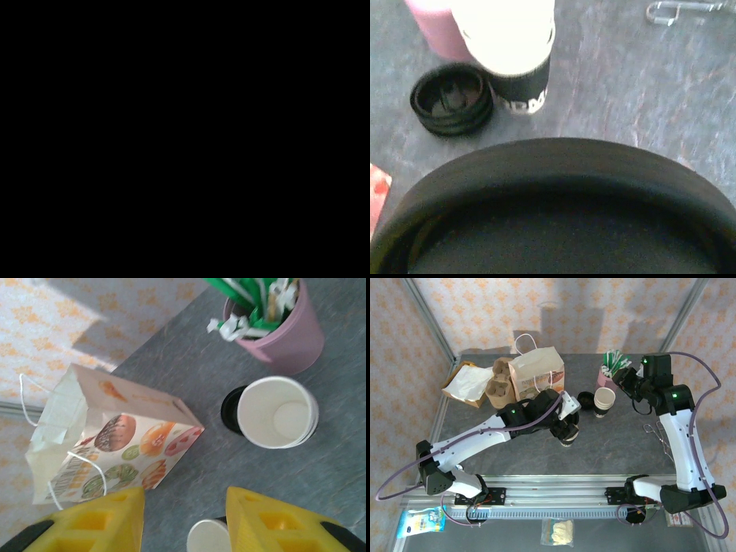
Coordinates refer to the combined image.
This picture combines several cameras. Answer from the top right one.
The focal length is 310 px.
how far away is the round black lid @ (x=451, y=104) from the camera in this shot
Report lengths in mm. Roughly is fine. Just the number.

364

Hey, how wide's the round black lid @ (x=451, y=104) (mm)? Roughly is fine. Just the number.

86

